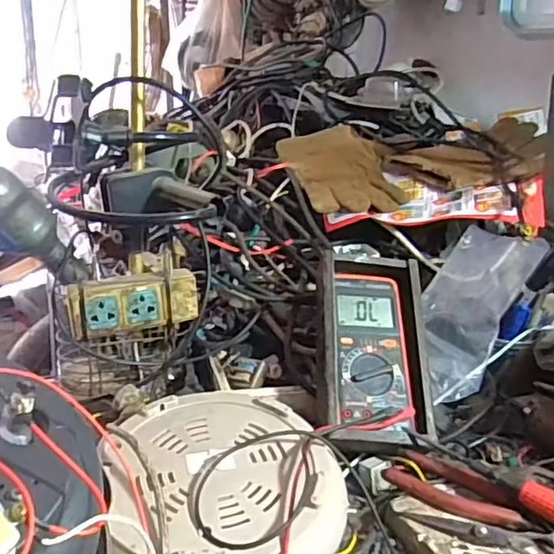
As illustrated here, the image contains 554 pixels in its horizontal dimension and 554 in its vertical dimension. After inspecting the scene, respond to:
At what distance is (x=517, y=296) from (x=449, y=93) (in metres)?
0.709

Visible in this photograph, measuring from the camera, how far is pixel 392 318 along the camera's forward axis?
2.178 ft

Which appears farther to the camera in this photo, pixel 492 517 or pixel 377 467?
pixel 377 467

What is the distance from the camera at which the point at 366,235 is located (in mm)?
935

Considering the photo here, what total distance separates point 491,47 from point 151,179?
0.800 m

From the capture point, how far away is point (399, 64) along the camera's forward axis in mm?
1302

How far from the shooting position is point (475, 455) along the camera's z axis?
2.051 feet

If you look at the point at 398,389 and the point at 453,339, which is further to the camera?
the point at 453,339

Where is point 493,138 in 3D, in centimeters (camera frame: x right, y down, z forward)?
(35.8, -23.0, 102.8)

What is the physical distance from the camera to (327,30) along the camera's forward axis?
1.391 meters

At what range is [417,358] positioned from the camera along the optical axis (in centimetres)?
64.1

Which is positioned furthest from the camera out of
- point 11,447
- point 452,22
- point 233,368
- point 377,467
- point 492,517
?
point 452,22

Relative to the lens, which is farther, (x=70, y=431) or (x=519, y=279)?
(x=519, y=279)

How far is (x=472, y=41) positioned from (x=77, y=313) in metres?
0.945

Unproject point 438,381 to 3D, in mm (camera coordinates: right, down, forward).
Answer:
(179, 115, 688)

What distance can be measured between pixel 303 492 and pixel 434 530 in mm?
119

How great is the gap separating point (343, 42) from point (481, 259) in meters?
0.829

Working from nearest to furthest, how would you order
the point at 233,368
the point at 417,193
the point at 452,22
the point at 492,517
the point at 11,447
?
the point at 11,447 → the point at 492,517 → the point at 233,368 → the point at 417,193 → the point at 452,22

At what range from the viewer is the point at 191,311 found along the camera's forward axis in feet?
2.204

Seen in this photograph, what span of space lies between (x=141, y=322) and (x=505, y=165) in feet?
1.925

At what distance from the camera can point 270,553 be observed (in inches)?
17.50

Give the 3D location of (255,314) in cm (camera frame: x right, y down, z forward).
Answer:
(-2.5, 4.4, 71.8)

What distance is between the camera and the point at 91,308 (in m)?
0.629
